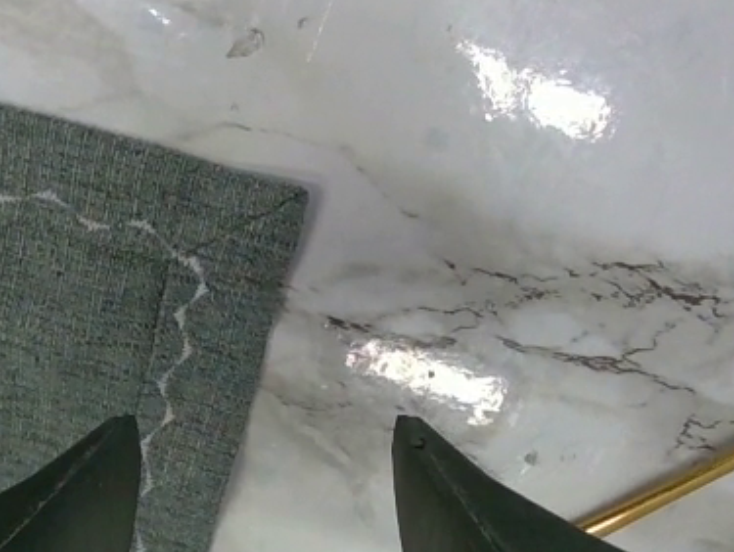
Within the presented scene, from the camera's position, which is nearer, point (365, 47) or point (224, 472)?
point (365, 47)

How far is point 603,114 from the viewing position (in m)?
0.17

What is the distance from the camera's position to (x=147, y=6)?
0.16 metres

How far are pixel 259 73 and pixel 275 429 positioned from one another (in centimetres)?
8.6

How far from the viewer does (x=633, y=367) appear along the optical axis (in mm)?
185

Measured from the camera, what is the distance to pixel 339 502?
0.652 ft

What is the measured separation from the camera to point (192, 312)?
0.592ft

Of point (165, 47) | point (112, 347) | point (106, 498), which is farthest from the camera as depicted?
point (112, 347)

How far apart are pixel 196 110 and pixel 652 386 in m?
0.12

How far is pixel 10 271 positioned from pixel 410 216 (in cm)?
9.5

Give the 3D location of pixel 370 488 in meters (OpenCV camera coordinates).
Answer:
(0.001, 0.055, 0.197)

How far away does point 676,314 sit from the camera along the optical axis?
18.1 centimetres

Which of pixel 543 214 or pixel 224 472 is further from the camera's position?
pixel 224 472

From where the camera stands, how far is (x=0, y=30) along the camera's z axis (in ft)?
0.52

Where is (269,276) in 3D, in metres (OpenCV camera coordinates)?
(-0.023, 0.000, 0.177)

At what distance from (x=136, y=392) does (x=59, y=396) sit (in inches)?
0.80

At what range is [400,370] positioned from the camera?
0.19m

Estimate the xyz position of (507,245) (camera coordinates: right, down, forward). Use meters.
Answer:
(0.031, -0.006, 0.175)

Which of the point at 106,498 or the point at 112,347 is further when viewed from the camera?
the point at 112,347

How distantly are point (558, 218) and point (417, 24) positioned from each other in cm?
5.1

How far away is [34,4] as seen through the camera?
157mm

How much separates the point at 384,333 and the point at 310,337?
0.058 feet

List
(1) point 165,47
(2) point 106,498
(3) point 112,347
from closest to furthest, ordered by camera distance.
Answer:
(2) point 106,498, (1) point 165,47, (3) point 112,347
